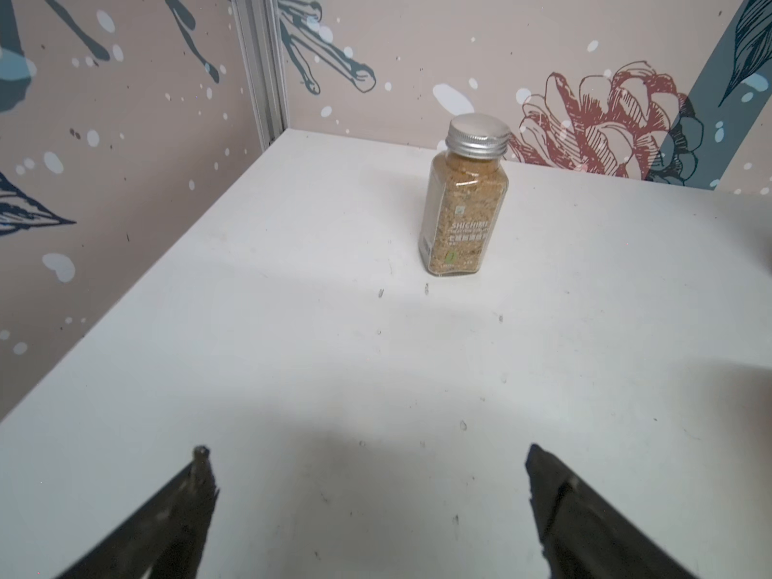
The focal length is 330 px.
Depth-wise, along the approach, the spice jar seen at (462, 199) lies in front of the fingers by 0.17 meters.
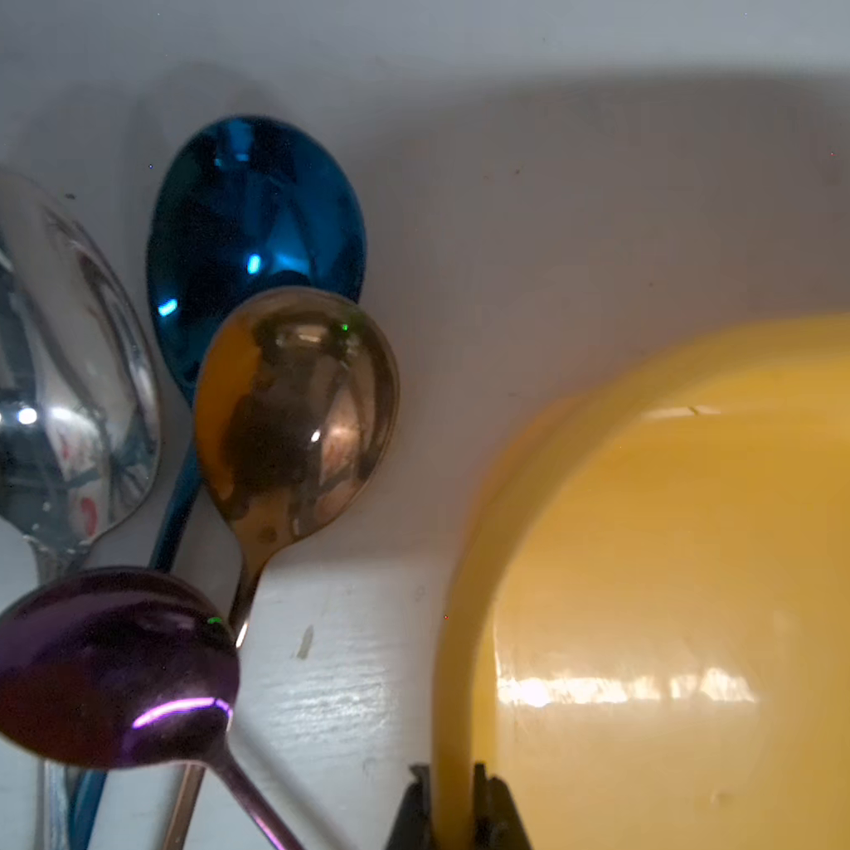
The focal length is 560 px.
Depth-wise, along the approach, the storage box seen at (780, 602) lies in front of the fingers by 0.06 meters.
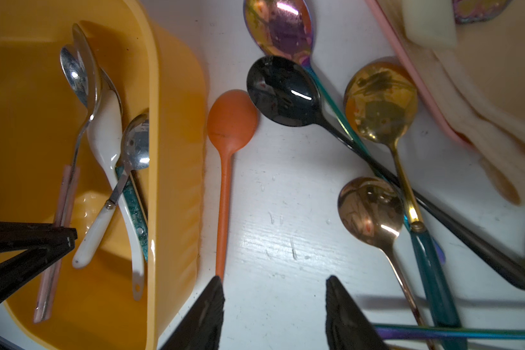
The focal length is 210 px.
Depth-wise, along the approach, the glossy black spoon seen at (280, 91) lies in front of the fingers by 0.08 meters.
